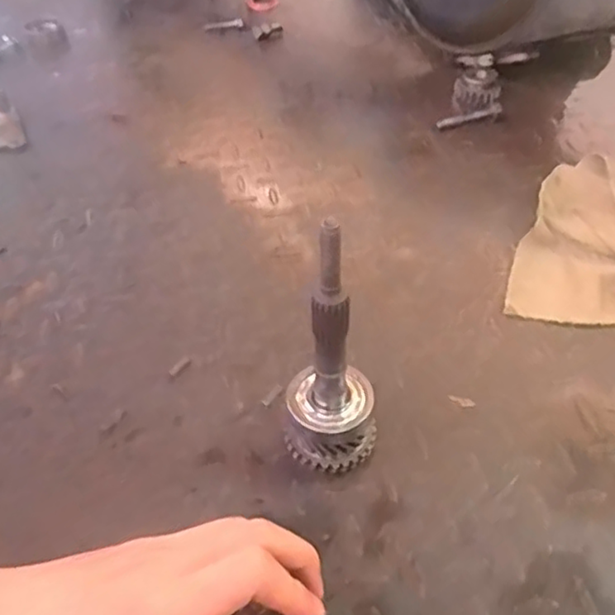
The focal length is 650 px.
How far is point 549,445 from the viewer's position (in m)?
0.412

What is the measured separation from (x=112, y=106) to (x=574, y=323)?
1.782 ft

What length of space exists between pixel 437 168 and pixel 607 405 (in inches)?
12.27

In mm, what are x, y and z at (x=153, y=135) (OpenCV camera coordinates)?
(-166, -185, 702)

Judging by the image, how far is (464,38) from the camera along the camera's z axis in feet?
2.293

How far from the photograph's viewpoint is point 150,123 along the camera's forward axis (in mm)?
719

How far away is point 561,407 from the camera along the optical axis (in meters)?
0.431

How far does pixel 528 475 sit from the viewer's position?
39.8 centimetres

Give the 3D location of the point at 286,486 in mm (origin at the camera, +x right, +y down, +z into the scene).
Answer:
(-13, 109, 397)

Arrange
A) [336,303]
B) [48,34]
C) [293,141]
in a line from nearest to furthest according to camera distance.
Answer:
1. [336,303]
2. [293,141]
3. [48,34]

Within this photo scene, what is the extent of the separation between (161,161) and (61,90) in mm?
200

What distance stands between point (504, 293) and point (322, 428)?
8.31 inches

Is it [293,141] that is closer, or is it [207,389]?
[207,389]

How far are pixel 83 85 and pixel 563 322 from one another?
604 mm

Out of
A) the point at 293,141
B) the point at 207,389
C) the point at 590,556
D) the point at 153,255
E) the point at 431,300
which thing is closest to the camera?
the point at 590,556

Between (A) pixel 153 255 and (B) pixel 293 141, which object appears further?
(B) pixel 293 141

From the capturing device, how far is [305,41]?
86.7 centimetres

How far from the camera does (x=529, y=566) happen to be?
1.174ft

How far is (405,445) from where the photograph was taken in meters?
0.417

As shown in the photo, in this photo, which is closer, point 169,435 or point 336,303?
point 336,303

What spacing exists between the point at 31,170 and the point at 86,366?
0.267m

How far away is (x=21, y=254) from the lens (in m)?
0.562

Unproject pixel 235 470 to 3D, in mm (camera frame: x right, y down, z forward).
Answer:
(-45, 102, 405)
